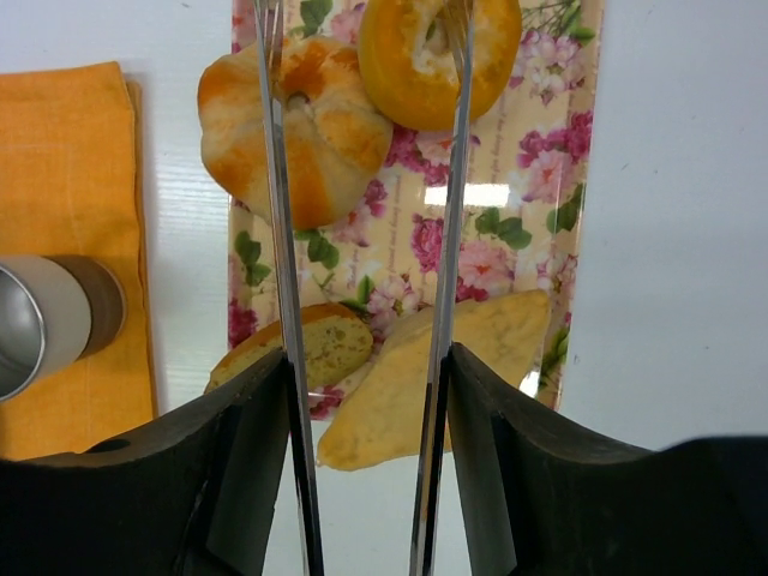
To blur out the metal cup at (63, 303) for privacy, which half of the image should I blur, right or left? Left.
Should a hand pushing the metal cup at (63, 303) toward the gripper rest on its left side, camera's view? Yes.
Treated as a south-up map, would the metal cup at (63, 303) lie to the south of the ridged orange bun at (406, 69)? No.
